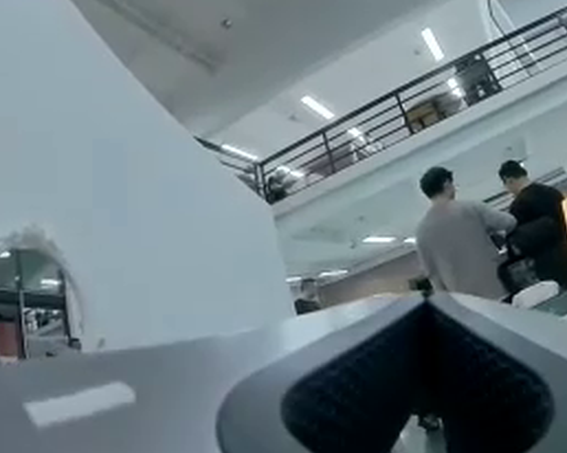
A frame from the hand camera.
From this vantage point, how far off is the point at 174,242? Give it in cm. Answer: 208.6 cm.
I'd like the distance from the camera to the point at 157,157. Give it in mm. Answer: 2136 mm.
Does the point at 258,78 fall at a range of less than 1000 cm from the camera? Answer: Yes.
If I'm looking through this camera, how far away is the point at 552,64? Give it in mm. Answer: 2828 mm.
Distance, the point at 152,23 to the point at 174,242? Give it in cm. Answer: 465.0 cm.
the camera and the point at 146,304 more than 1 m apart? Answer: Yes.
